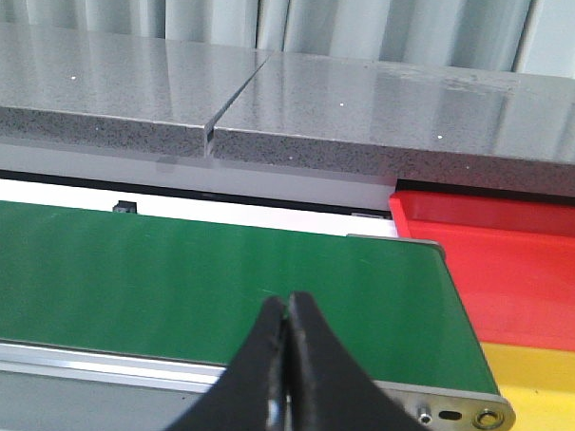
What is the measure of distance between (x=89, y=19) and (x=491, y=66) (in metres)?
0.87

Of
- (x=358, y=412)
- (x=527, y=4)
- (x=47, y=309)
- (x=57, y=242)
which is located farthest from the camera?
(x=527, y=4)

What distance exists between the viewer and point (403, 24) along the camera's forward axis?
989 millimetres

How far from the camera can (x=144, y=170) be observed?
0.56 m

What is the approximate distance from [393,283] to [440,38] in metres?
0.82

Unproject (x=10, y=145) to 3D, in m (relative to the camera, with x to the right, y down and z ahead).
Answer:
(-0.329, -0.083, 0.559)

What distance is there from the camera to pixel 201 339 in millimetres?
260

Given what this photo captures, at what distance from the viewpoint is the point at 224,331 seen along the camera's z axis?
26.6 centimetres

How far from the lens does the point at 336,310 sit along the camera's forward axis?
0.29 meters

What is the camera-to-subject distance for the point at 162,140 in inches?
20.49

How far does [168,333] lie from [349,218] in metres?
0.32

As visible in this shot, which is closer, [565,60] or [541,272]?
[541,272]

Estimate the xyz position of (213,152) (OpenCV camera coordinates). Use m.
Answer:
(-0.083, -0.071, 0.523)

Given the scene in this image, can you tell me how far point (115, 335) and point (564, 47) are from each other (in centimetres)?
103.9

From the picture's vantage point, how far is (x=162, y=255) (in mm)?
328

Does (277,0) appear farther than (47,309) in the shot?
Yes

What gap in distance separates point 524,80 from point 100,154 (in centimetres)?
79.8

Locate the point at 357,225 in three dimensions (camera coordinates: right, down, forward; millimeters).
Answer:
(80, 11, 528)

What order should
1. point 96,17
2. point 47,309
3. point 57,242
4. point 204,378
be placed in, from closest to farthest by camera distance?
point 204,378 < point 47,309 < point 57,242 < point 96,17

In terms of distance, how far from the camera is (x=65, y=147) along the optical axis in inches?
21.64

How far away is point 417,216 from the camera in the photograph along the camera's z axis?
53.6 cm

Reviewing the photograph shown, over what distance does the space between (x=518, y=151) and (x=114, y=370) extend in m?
0.46

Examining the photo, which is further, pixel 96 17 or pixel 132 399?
pixel 96 17
